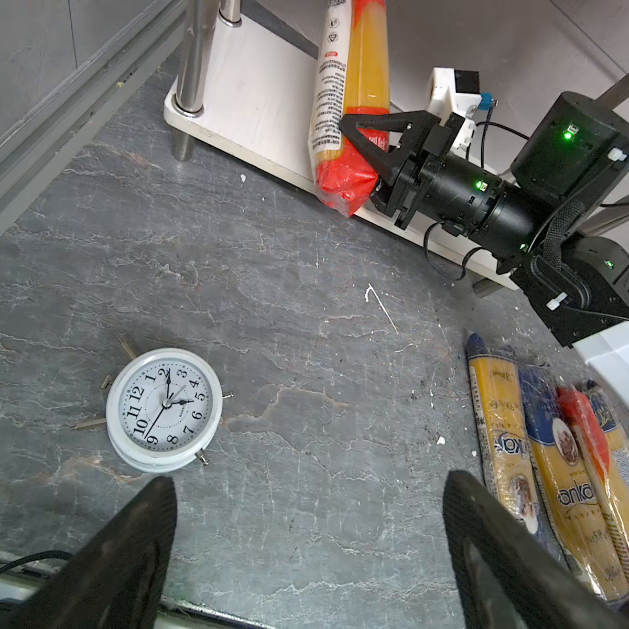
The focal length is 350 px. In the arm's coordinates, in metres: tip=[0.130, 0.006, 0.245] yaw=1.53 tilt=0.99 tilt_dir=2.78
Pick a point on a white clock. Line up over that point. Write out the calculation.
White clock: pixel (164, 400)
Going straight down, the gripper lands at: (183, 489)
Gap right in the picture ≈ -0.028 m
Gap up in the picture ≈ 0.058 m
Picture right, in the arm's axes = (cos(yaw), sin(yaw)) = (cos(1.53), sin(1.53)) = (0.041, 0.999)
Picture up, in the arm's axes = (-sin(yaw), cos(yaw)) = (-0.999, 0.041)
Move = gap right × picture right + gap up × picture up = -0.028 × (0.041, 0.999) + 0.058 × (-0.999, 0.041) = (-0.059, -0.026) m
Target = tip + move = (0.130, 0.006) + (-0.059, -0.026) = (0.071, -0.020) m
Distance to move = √((-0.059)² + (-0.026)²) = 0.064 m
Lined up before the move (within 0.02 m)? 0.064 ≥ 0.02, so no
